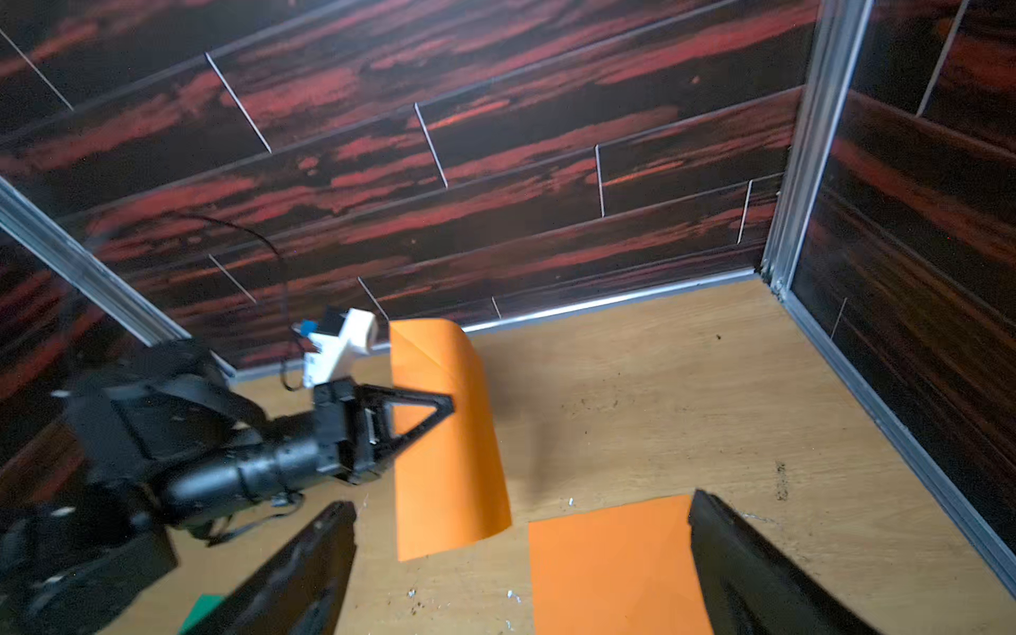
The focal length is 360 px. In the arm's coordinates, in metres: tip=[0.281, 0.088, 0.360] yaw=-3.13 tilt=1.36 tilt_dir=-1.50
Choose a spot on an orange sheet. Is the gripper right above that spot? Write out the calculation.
Orange sheet: pixel (615, 578)
Going straight down, the gripper lands: below the picture
Gap right in the picture ~ 0.012 m
Gap up in the picture ~ 0.085 m
Picture right, in the arm's axes = (cos(yaw), sin(yaw)) = (cos(-3.13), sin(-3.13)) = (-1.000, -0.012)
Picture up, in the arm's axes = (-sin(yaw), cos(yaw)) = (0.012, -1.000)
Move = gap right * picture right + gap up * picture up = 0.012 * (-1.000, -0.012) + 0.085 * (0.012, -1.000) = (-0.011, -0.085) m
Goal = tip + move = (0.281, 0.088) + (-0.011, -0.085) = (0.270, 0.003) m
Distance to move = sqrt((-0.011)**2 + (-0.085)**2) = 0.086 m
Lined up (within 0.02 m)? 0.086 >= 0.02, so no
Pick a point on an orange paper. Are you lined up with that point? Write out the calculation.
Orange paper: pixel (453, 510)
Going straight down, the gripper lands: below the picture
Gap right in the picture ~ -0.100 m
Gap up in the picture ~ 0.087 m
Picture right, in the arm's axes = (cos(yaw), sin(yaw)) = (cos(-3.13), sin(-3.13)) = (-1.000, -0.012)
Picture up, in the arm's axes = (-sin(yaw), cos(yaw)) = (0.012, -1.000)
Move = gap right * picture right + gap up * picture up = -0.100 * (-1.000, -0.012) + 0.087 * (0.012, -1.000) = (0.101, -0.086) m
Goal = tip + move = (0.281, 0.088) + (0.101, -0.086) = (0.382, 0.002) m
Distance to move = sqrt(0.101**2 + (-0.086)**2) = 0.133 m
Lined up (within 0.02 m)? 0.133 >= 0.02, so no
